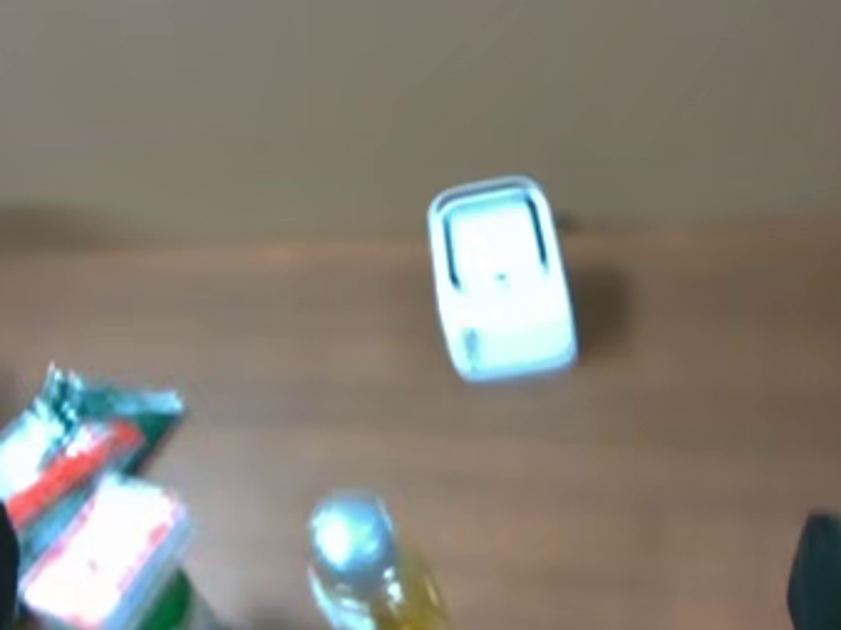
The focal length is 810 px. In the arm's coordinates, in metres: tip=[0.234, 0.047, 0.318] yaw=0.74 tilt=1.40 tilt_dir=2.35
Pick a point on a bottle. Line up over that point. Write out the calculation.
Bottle: pixel (375, 591)
Going straight down, the gripper lands: below the picture
Error right in the picture ≈ -0.054 m
Error up in the picture ≈ 0.124 m
Picture right, in the arm's axes = (cos(yaw), sin(yaw)) = (cos(0.74), sin(0.74)) = (0.738, 0.674)
Picture up, in the arm's axes = (-sin(yaw), cos(yaw)) = (-0.674, 0.738)
Move = error right × picture right + error up × picture up = -0.054 × (0.738, 0.674) + 0.124 × (-0.674, 0.738) = (-0.123, 0.055) m
Goal = tip + move = (0.234, 0.047) + (-0.123, 0.055) = (0.111, 0.102) m
Distance to move = √((-0.123)² + 0.055²) = 0.135 m
Already lined up (within 0.02 m)? 0.135 ≥ 0.02, so no
